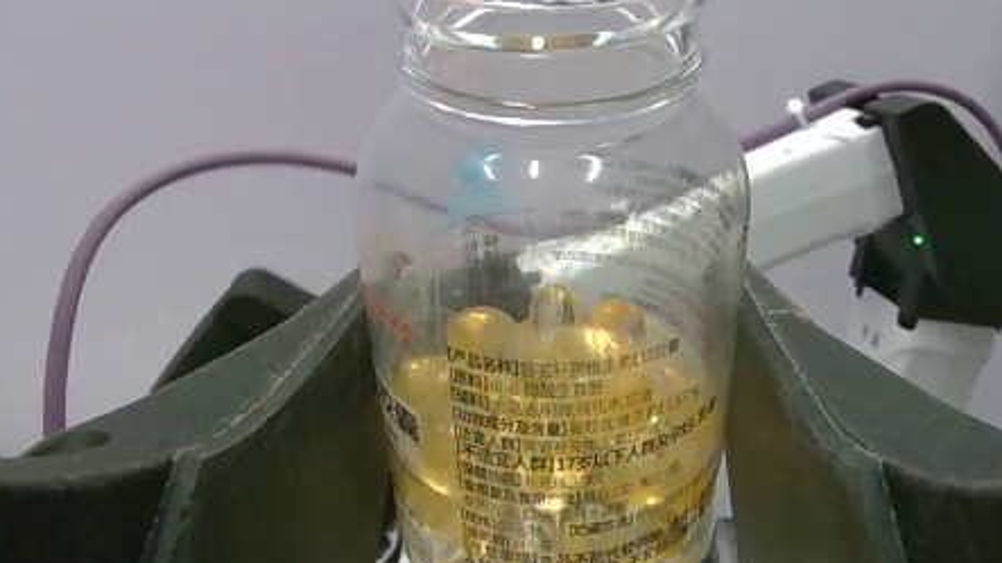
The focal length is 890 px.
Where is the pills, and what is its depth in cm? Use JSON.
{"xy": [548, 512], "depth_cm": 10.4}
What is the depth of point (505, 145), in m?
0.10
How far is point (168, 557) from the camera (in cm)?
6.6
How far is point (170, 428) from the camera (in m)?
0.08
